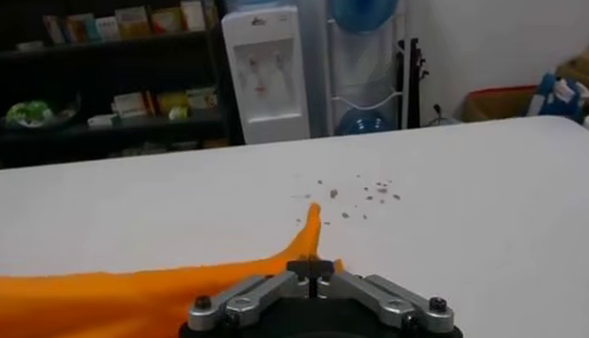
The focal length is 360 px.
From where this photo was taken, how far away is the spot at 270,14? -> 4.4 feet
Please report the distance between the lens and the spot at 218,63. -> 5.1 feet
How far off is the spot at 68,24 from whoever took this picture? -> 5.4 feet
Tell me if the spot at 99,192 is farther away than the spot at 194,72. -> no
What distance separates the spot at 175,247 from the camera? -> 1.2 feet
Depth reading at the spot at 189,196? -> 1.4 feet
